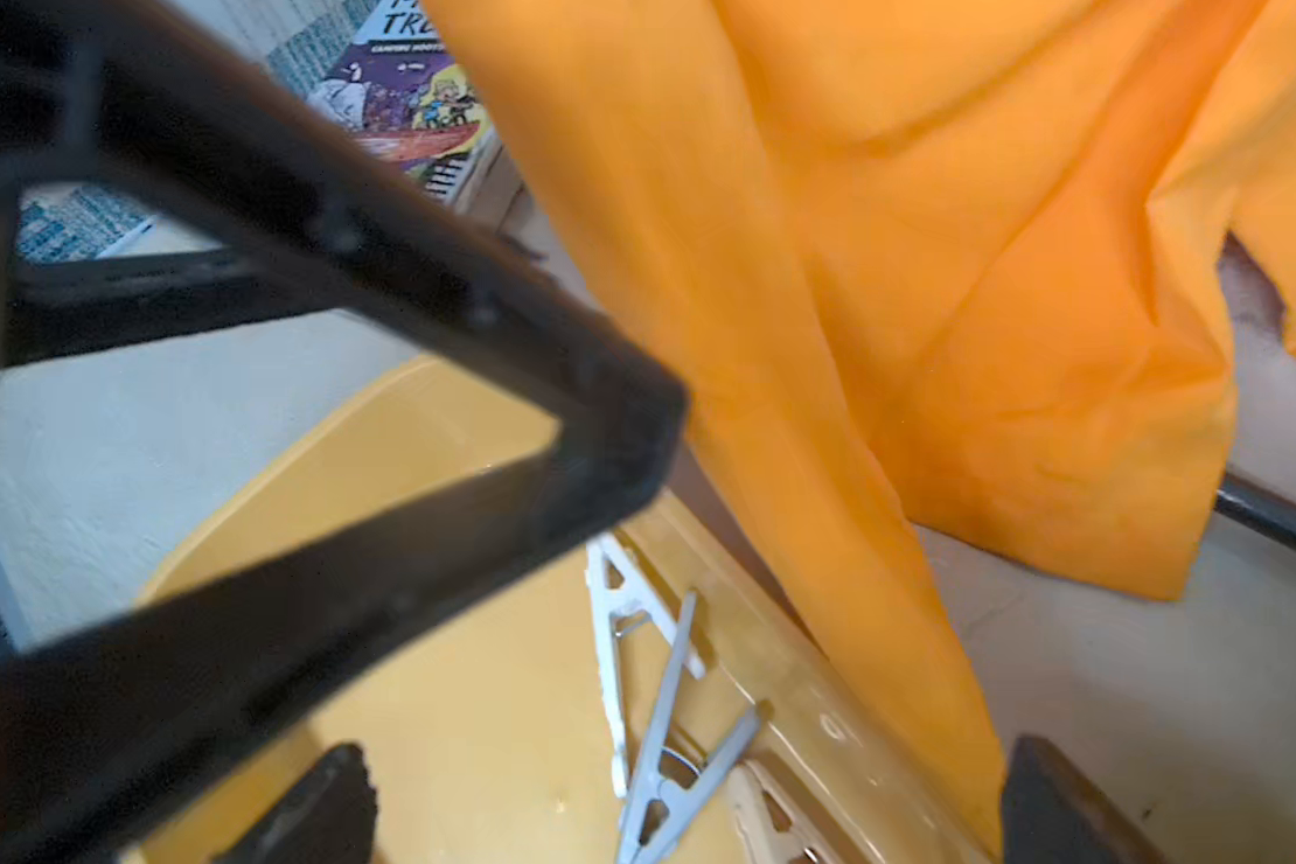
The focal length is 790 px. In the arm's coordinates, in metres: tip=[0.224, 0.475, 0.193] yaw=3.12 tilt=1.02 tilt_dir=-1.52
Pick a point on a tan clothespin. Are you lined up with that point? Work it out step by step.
Tan clothespin: at (787, 843)
Where the gripper would land if lowered straight down: (751, 843)
Offset right in the image ≈ 0.010 m
Offset up in the image ≈ -0.001 m
Image right, in the arm's axes = (cos(yaw), sin(yaw)) = (cos(3.12), sin(3.12)) = (-1.000, 0.022)
Image up, in the arm's axes = (-sin(yaw), cos(yaw)) = (-0.022, -1.000)
Move = offset right * image right + offset up * image up = 0.010 * (-1.000, 0.022) + (-0.001) * (-0.022, -1.000) = (-0.010, 0.001) m
Goal = tip + move = (0.224, 0.475) + (-0.010, 0.001) = (0.214, 0.476) m
Length of the move = sqrt((-0.010)^2 + 0.001^2) = 0.010 m
Lined up (within 0.02 m)? 0.010 < 0.02, so yes
